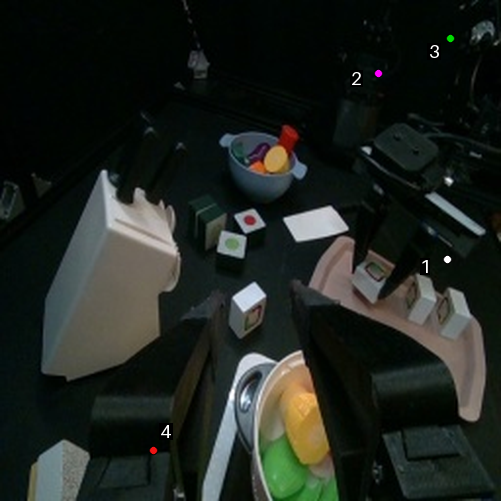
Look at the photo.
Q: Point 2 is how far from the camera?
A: about 662 millimeters
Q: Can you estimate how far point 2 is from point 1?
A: about 331 millimeters
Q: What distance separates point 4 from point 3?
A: about 922 millimeters
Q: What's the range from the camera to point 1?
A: about 551 millimeters
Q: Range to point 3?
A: about 721 millimeters
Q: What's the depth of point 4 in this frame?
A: about 58 millimeters
